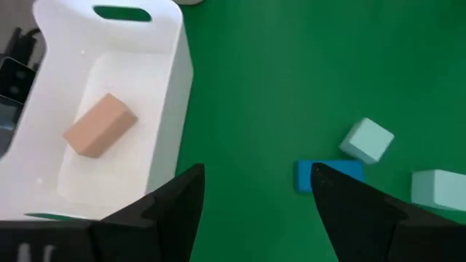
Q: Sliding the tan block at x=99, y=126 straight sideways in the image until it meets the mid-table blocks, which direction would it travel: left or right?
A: right
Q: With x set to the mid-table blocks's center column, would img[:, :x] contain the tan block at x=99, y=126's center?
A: yes
